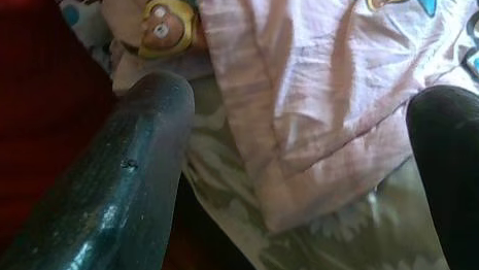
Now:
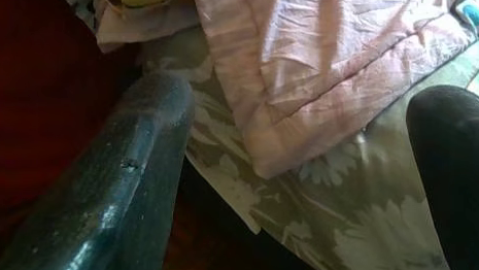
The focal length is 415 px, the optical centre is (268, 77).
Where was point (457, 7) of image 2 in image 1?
[469, 60]
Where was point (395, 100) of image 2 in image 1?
[406, 159]
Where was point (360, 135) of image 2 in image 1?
[371, 194]
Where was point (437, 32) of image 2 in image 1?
hidden
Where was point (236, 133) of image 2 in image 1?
[247, 179]
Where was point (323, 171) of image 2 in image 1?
[334, 226]
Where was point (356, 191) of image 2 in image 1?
[367, 248]
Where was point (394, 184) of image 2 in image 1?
[405, 245]
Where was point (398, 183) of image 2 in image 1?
[409, 245]
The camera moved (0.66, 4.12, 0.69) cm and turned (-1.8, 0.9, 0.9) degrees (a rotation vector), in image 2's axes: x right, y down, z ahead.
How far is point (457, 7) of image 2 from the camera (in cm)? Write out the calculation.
In image 1: (469, 60)
Lens distortion: small
Without the rotation = (469, 60) rotated by (1.8, -0.9, -0.9) degrees = (461, 44)
Shift in y = 44 - 7 = 37 px
Pixels from centre = 44 - 77 = -33 px
Depth = (focal length * move down - pixels from centre * move ahead) / shift = (415 * 4.12 - (-33) * 0.69) / 37 = (1709.8 - (-22.77)) / 37 = 1732.57 / 37 = 46.8 cm
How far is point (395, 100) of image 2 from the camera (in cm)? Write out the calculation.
In image 1: (406, 159)
Lens distortion: small
Without the rotation = (406, 159) rotated by (1.8, -0.9, -0.9) degrees = (399, 143)
Shift in y = 143 - 100 = 43 px
Pixels from centre = 143 - 77 = 66 px
Depth = (focal length * move down - pixels from centre * move ahead) / shift = (415 * 4.12 - 66 * 0.69) / 43 = (1709.8 - 45.54) / 43 = 1664.26 / 43 = 38.7 cm
